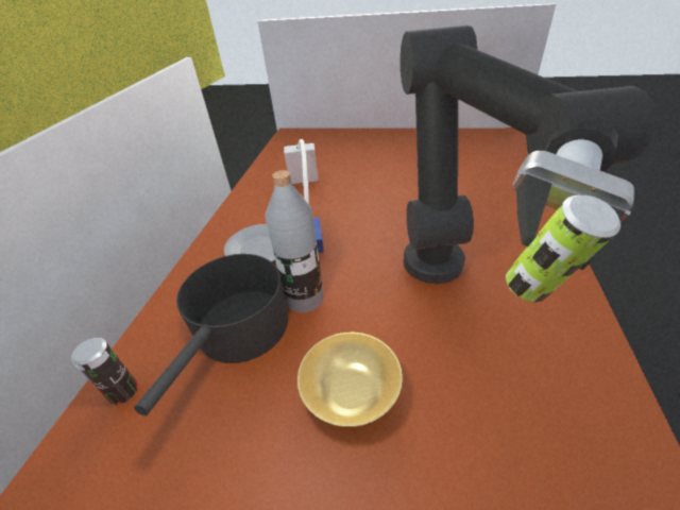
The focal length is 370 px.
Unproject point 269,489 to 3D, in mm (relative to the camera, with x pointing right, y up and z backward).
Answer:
(-105, -348, -548)

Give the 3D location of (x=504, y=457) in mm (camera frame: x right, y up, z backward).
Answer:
(248, -306, -559)

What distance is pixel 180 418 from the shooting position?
64.3 centimetres

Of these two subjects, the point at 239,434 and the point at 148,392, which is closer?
the point at 148,392

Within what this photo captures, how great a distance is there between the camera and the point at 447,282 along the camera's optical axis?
840 millimetres

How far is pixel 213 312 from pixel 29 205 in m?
0.56

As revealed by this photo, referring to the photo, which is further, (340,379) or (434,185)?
(434,185)

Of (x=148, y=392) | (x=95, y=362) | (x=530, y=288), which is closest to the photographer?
(x=530, y=288)

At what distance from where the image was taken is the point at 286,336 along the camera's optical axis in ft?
2.50

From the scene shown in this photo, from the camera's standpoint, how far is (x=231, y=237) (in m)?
1.01

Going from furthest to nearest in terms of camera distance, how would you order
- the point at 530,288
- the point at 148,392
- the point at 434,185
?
the point at 434,185, the point at 148,392, the point at 530,288

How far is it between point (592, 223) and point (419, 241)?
442mm

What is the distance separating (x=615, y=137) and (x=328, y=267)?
0.61 m

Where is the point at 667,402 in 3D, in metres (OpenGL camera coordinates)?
(1.206, -0.542, -1.360)

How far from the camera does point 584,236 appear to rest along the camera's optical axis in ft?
1.12

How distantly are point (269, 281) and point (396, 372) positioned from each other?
34.5cm

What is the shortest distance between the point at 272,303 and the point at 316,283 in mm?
119

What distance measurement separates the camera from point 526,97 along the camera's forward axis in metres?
0.56

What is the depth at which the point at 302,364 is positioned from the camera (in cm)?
64.7

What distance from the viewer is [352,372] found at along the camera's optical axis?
68.3 cm

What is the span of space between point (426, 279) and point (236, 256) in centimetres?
42.6

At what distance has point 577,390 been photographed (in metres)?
0.63

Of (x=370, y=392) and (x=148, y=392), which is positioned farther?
(x=370, y=392)
